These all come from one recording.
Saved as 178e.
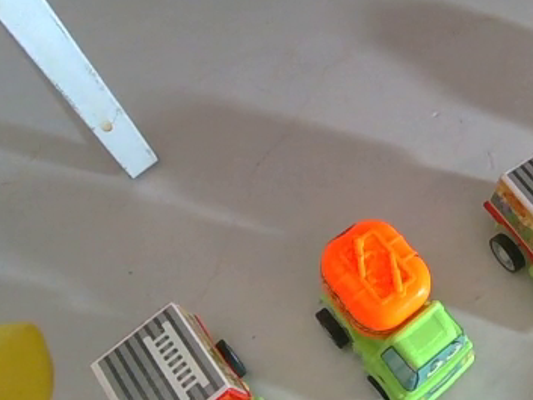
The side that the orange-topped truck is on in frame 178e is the right.
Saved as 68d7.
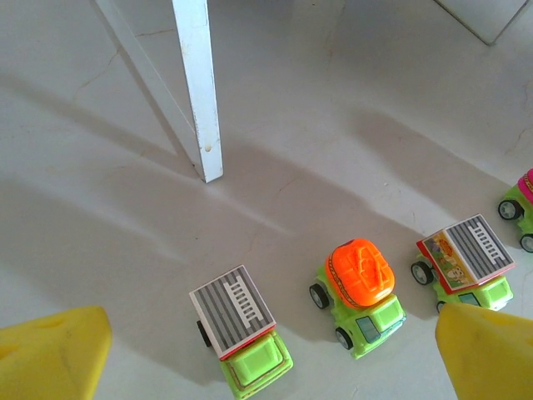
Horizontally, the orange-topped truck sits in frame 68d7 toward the right.
